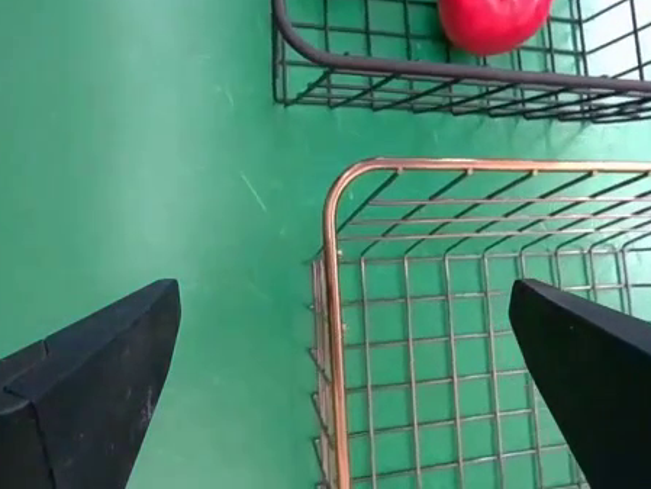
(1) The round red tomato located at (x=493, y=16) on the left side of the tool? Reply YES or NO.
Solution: NO
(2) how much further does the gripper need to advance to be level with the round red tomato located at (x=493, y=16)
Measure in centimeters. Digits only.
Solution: 19.9
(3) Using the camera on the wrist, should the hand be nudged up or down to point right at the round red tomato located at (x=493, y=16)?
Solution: up
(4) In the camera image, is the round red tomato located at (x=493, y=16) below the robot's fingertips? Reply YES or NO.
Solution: NO
